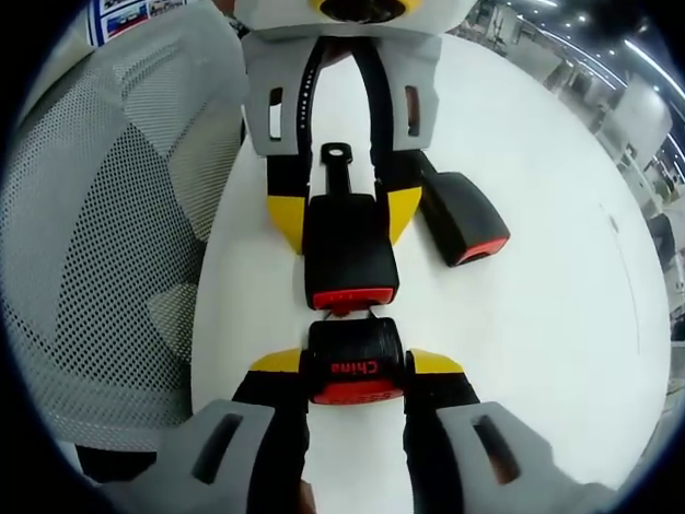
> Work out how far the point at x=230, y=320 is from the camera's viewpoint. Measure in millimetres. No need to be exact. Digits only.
136
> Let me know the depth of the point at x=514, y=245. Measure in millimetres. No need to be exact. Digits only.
173
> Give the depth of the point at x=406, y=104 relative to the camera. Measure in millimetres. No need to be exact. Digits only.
88
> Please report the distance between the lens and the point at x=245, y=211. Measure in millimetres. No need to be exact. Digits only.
173
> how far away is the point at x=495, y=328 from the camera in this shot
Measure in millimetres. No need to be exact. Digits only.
140
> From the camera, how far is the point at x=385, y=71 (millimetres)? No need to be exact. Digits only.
76
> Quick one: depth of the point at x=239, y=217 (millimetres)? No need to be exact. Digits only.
171
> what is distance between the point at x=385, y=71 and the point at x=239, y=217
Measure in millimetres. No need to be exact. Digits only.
147
